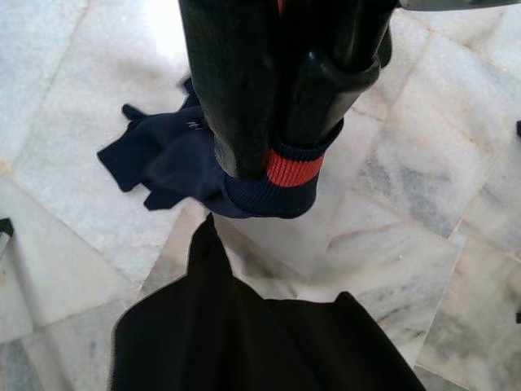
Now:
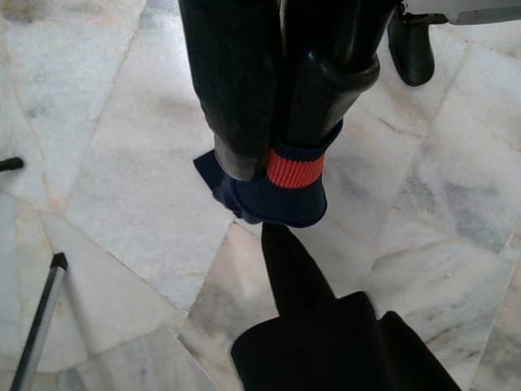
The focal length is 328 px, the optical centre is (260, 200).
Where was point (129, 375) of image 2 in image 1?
[77, 348]
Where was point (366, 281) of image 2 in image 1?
[322, 260]
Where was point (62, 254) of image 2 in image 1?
[8, 220]
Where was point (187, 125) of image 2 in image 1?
[148, 91]
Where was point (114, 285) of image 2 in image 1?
[64, 254]
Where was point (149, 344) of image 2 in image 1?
[99, 317]
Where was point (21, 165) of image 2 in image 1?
out of view
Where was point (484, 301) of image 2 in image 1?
[432, 284]
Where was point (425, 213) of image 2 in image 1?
[381, 195]
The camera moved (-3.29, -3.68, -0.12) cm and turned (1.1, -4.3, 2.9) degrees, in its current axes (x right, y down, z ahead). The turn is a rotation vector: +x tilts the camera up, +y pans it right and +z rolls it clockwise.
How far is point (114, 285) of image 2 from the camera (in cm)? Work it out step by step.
Match in image 1: (64, 254)
Lens distortion: small
Corrected for the turn = (64, 254) rotated by (-1.1, 4.3, -2.9) degrees = (98, 267)
Disparity in y = 267 − 285 = -18 px
Pixels from centre = 267 − 200 = 67 px
Depth = (focal length × move down − pixels from centre × move ahead) ÷ disparity = (328 × (-3.68) − 67 × (-0.12)) ÷ (-18) = (-1207.04 − (-8.04)) ÷ (-18) = -1199 ÷ (-18) = 66.6 cm
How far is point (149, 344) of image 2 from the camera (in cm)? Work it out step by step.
Match in image 1: (99, 317)
Lens distortion: small
Corrected for the turn = (99, 317) rotated by (-1.1, 4.3, -2.9) degrees = (134, 327)
Disparity in y = 327 − 344 = -17 px
Pixels from centre = 327 − 200 = 127 px
Depth = (focal length × move down − pixels from centre × move ahead) ÷ disparity = (328 × (-3.68) − 127 × (-0.12)) ÷ (-17) = (-1207.04 − (-15.24)) ÷ (-17) = -1191.8 ÷ (-17) = 70.1 cm
